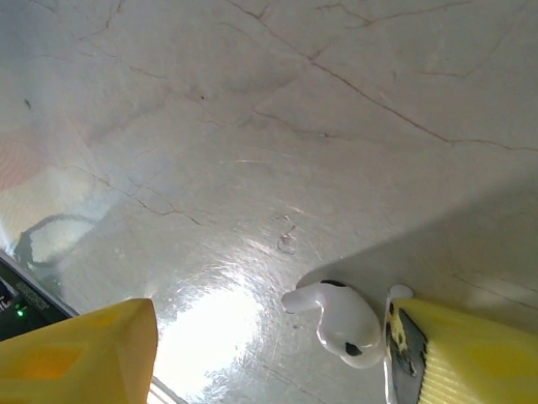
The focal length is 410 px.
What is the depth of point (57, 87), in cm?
15.4
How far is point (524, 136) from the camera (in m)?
0.066
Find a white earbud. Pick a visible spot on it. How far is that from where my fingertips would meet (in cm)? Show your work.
Where the fingertips would meet: at (270, 319), depth ≈ 9.3 cm
White earbud: at (348, 329), depth ≈ 10.4 cm
Ahead = object depth − fingertip depth = 10.4 − 9.3 = 1.1 cm
Right of the fingertips ≈ 2.0 cm
Down from the fingertips ≈ 0.7 cm
Straight-line distance = √(ahead² + right² + down²) = √(1.1² + 2.0² + 0.7²) = 2.4 cm
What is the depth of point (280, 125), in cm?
9.6
